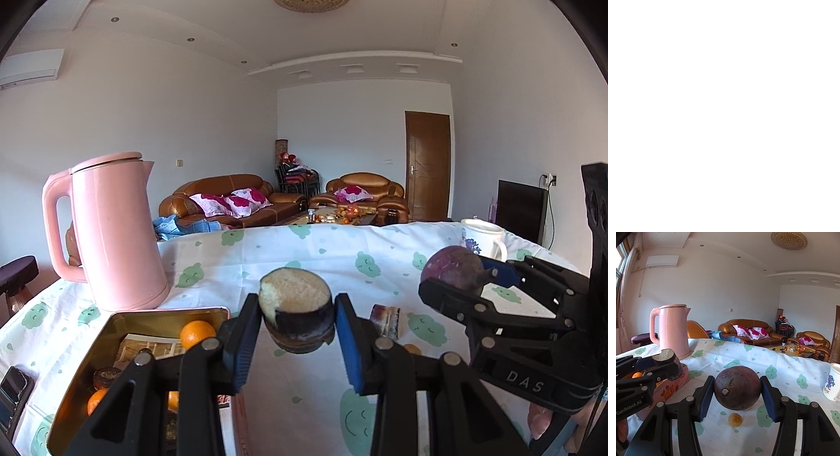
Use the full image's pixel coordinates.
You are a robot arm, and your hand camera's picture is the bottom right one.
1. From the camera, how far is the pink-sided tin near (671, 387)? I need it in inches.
8.4in
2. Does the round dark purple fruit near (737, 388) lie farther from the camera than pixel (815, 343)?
no
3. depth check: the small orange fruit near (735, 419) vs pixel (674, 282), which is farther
pixel (674, 282)
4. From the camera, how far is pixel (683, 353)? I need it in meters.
0.423m
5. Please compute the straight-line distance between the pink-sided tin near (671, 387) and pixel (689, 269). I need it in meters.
2.791m
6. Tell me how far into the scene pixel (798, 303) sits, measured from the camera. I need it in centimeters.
334.9cm
